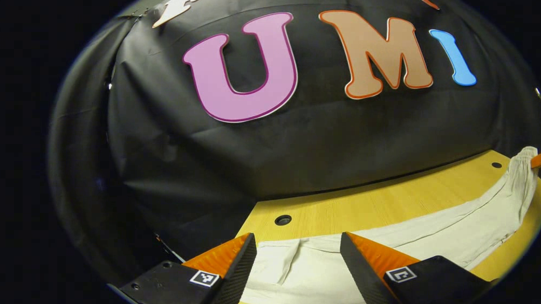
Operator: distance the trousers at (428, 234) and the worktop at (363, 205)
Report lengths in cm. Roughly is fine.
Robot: Best guess: 23cm.
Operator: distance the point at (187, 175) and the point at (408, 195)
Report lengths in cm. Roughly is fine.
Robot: Best guess: 70cm.
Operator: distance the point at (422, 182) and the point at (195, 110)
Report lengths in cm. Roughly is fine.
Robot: Best guess: 74cm.
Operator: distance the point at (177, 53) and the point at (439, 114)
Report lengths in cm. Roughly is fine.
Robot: Best guess: 84cm.
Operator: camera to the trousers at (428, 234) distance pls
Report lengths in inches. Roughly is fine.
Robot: I'd estimate 7in.
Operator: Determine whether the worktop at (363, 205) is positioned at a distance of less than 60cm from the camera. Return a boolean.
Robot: true
